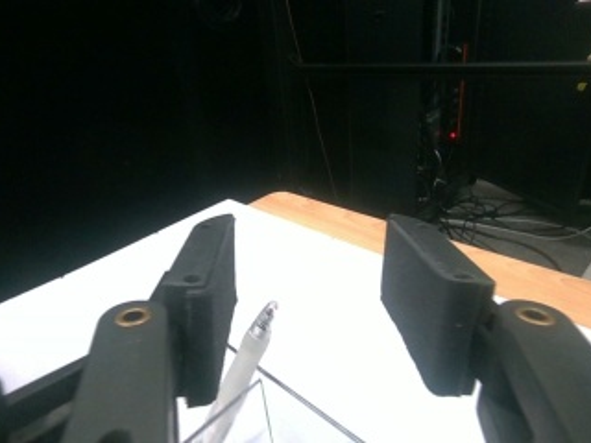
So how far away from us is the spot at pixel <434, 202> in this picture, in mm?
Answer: 1833
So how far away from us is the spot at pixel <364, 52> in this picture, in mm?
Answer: 1335
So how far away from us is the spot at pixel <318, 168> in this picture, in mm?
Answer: 1405
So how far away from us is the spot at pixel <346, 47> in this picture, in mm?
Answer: 1355
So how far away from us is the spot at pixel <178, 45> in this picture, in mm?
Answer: 993
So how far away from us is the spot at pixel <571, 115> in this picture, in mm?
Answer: 1455
